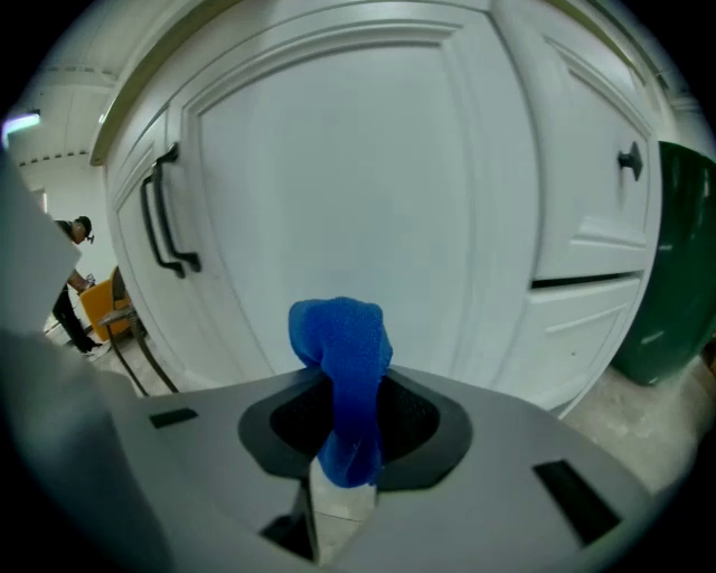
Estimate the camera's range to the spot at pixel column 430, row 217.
I'd estimate 3.9 in.
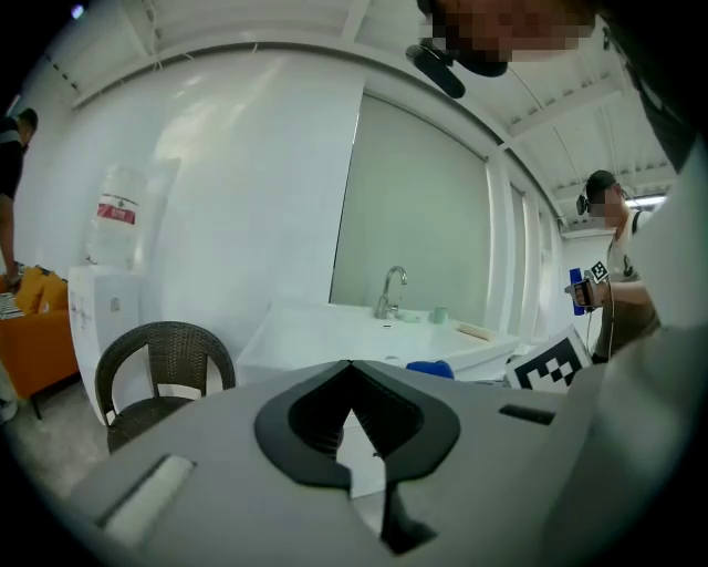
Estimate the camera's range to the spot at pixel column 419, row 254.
I'd estimate 48.0 in.
